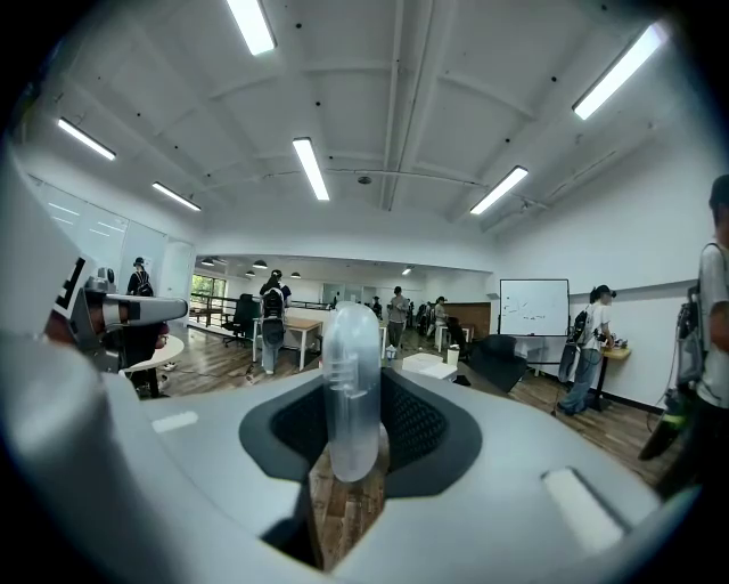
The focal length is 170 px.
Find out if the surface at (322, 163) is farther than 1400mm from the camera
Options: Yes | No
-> Yes
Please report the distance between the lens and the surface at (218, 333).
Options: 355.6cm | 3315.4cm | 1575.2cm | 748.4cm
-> 355.6cm
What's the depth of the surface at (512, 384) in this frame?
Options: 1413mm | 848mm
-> 848mm
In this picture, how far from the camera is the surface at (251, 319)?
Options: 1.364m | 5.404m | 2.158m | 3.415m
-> 3.415m
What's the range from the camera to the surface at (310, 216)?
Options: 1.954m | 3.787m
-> 3.787m
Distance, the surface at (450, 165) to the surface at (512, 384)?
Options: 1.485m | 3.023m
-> 3.023m
